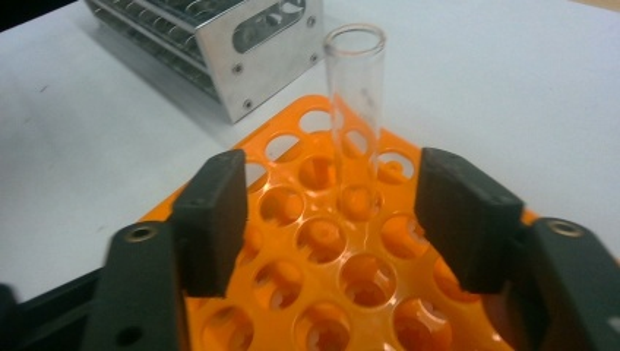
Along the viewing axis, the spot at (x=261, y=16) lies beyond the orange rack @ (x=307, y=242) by 3.1 inches.
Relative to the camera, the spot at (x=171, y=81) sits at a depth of 10.6 inches.
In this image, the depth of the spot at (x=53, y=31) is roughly 13.4 inches.
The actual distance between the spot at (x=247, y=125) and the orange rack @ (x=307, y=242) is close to 5.2 inches.
